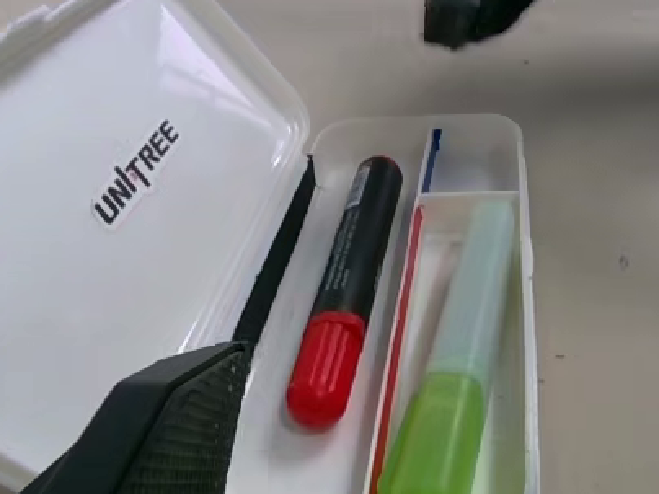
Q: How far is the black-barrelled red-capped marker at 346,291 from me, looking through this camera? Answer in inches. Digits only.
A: 8.0
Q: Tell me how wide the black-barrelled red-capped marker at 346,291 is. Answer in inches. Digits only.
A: 0.7
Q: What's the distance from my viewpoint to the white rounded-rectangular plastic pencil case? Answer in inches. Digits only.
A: 7.1
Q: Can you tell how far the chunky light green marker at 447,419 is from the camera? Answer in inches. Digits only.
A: 6.3
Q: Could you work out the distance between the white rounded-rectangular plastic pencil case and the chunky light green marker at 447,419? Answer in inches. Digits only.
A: 4.7
